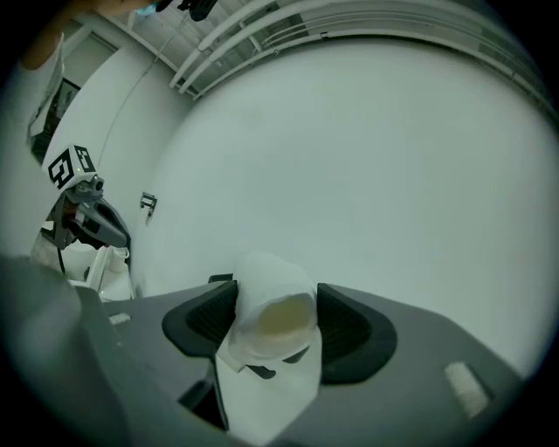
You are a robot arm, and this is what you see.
Work out how far the surface at (201, 134) is from the surface at (276, 216). Answer: 70.8 centimetres
Tell me the distance from the viewpoint to the surface at (276, 216). Answer: 23.6 centimetres
How far from the camera would you say the surface at (255, 183) is? Answer: 28.3 centimetres
If you measured straight from the surface at (265, 173) to the surface at (316, 241) with a ruler, what would you get? Answer: 18.0 centimetres
Which is farther out, the surface at (309, 111) or the surface at (361, 184)? Answer: the surface at (309, 111)
Check if the surface at (265, 173) is closer to camera than the surface at (316, 241). Answer: no
